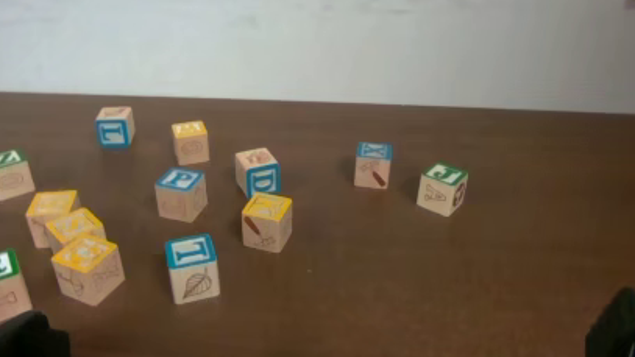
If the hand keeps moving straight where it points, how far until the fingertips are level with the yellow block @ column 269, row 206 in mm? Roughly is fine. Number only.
255

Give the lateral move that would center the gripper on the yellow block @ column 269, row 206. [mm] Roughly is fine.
left by 26

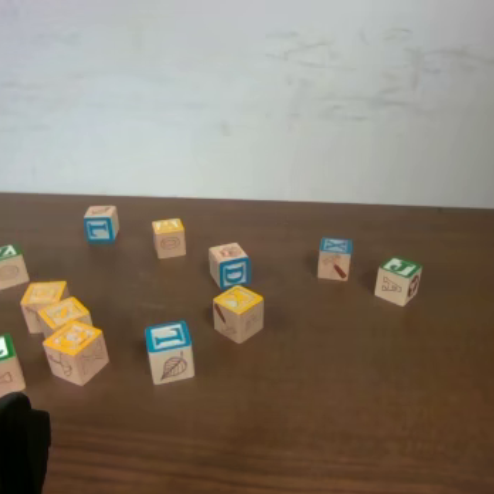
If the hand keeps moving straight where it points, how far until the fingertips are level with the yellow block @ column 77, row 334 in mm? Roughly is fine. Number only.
209

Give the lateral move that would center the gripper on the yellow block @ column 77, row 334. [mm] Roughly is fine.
left by 136

